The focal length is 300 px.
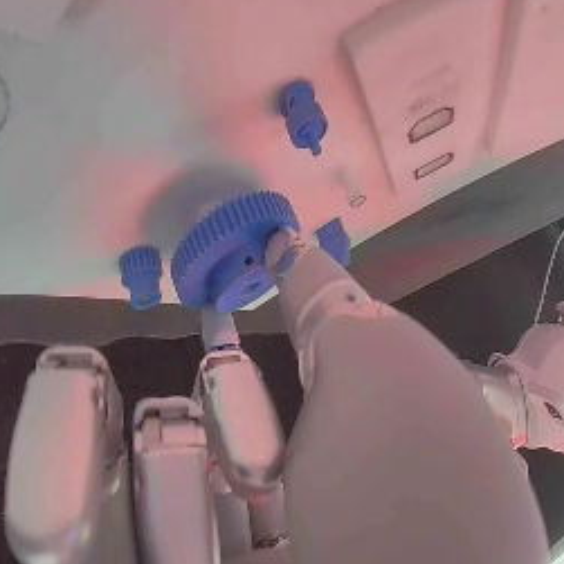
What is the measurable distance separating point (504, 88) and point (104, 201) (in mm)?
179

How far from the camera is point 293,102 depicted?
102 millimetres

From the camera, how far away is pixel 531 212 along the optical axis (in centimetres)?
33.9

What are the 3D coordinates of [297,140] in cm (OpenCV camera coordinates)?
(0.5, -4.0, 10.3)

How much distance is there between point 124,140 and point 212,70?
0.03 meters

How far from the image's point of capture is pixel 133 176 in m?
0.11

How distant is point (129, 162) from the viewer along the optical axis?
3.98 inches

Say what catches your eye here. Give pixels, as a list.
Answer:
- gear (234, 246)

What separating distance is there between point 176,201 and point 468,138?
15.2 cm

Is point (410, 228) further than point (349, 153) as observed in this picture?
Yes

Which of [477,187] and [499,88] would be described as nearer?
[499,88]

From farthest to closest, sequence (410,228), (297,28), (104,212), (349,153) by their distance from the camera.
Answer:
(410,228), (349,153), (104,212), (297,28)

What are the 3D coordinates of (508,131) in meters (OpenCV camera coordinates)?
(0.133, -0.081, 0.148)

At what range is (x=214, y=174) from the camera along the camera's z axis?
127mm

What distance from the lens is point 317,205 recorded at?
18.1 centimetres

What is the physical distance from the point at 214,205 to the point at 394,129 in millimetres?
87

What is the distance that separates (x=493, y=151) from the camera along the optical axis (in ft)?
0.54

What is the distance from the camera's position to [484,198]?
0.26 m
